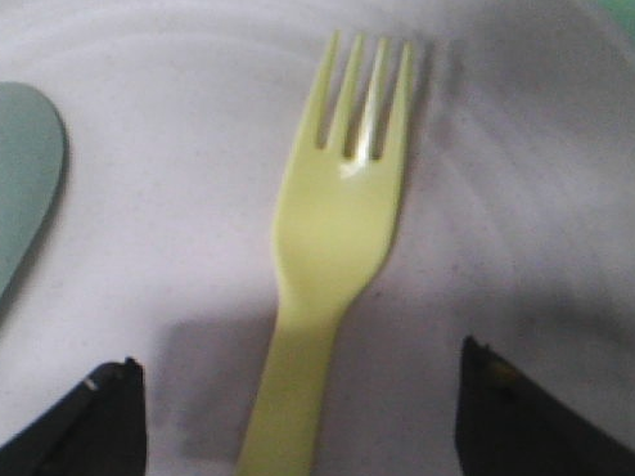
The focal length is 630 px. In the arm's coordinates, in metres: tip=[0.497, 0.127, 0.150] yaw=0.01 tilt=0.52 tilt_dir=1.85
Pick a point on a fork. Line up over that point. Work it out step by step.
Fork: pixel (333, 232)
Spot straight below the gripper: (312, 395)
Gap right in the image ≈ 0.005 m
Gap up in the image ≈ 0.034 m
Image right, in the arm's axes = (cos(yaw), sin(yaw)) = (cos(0.01), sin(0.01)) = (1.000, 0.010)
Image up, in the arm's axes = (-sin(yaw), cos(yaw)) = (-0.010, 1.000)
Move = gap right × image right + gap up × image up = 0.005 × (1.000, 0.010) + 0.034 × (-0.010, 1.000) = (0.005, 0.034) m
Goal = tip + move = (0.497, 0.127) + (0.005, 0.034) = (0.502, 0.161) m
Distance to move = √(0.005² + 0.034²) = 0.034 m
Lined up already (within 0.02 m)? 0.034 ≥ 0.02, so no
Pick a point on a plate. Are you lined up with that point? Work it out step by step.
Plate: pixel (550, 232)
Spot straight below the gripper: (312, 395)
Gap right in the image ≈ 0.050 m
Gap up in the image ≈ 0.032 m
Image right, in the arm's axes = (cos(yaw), sin(yaw)) = (cos(0.01), sin(0.01)) = (1.000, 0.010)
Image up, in the arm's axes = (-sin(yaw), cos(yaw)) = (-0.010, 1.000)
Move = gap right × image right + gap up × image up = 0.050 × (1.000, 0.010) + 0.032 × (-0.010, 1.000) = (0.050, 0.033) m
Goal = tip + move = (0.497, 0.127) + (0.050, 0.033) = (0.547, 0.160) m
Distance to move = √(0.050² + 0.033²) = 0.060 m
Lined up (within 0.02 m)? 0.060 ≥ 0.02, so no
